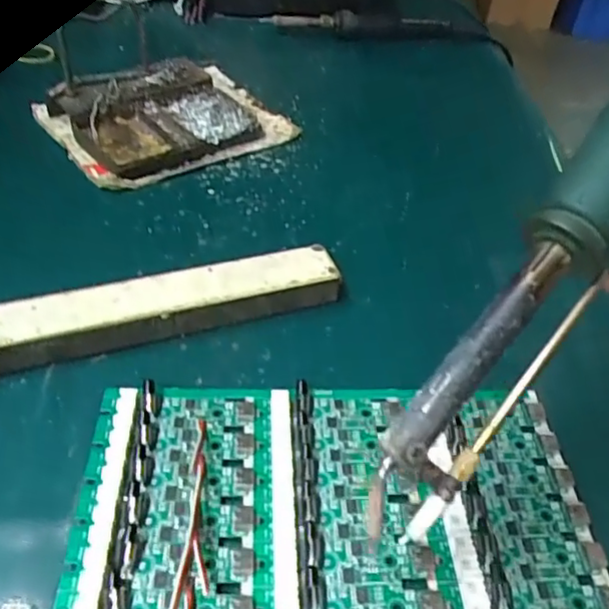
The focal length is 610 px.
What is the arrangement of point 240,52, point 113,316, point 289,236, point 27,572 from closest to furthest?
point 27,572 → point 113,316 → point 289,236 → point 240,52

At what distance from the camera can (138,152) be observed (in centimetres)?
38.7

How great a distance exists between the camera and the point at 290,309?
0.305m

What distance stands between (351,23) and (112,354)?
1.376 ft

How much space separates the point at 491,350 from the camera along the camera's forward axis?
18.2 centimetres

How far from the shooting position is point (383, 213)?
37.8 centimetres

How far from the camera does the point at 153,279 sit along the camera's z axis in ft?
0.957

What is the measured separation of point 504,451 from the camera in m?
0.254

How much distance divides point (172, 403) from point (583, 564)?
0.169m

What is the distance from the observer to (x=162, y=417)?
252 mm

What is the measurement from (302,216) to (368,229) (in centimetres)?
4.0

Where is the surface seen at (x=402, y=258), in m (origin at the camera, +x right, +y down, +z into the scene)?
(0.057, -0.026, 0.354)

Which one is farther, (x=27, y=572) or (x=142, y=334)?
(x=142, y=334)

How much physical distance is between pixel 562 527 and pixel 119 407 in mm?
179

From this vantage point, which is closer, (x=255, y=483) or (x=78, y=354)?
(x=255, y=483)

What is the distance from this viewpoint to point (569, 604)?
8.25 inches

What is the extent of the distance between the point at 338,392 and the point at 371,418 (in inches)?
0.75

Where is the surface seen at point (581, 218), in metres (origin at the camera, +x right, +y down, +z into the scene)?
(0.083, -0.026, 0.183)

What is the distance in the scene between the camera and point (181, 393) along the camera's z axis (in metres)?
0.263

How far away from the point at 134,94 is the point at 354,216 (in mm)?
178

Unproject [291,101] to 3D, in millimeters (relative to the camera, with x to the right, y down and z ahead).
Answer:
(-10, -156, 468)

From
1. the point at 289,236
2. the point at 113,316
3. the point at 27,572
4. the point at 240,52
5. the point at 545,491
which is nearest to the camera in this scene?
the point at 27,572

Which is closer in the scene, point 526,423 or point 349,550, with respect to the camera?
point 349,550
